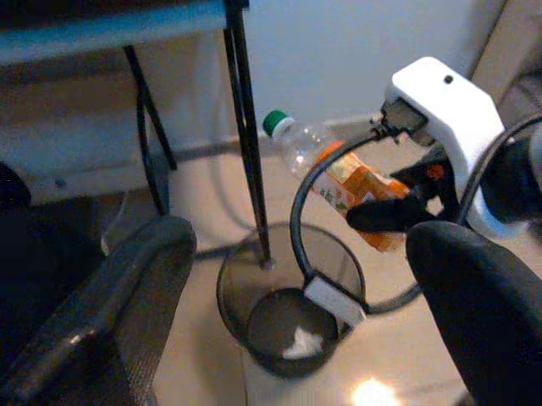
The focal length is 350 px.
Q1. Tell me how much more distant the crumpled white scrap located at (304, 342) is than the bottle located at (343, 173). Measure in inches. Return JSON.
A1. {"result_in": 18.2}

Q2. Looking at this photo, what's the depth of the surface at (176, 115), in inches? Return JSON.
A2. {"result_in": 35.7}

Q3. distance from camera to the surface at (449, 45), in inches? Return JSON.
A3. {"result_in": 36.0}

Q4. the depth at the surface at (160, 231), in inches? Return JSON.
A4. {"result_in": 3.2}

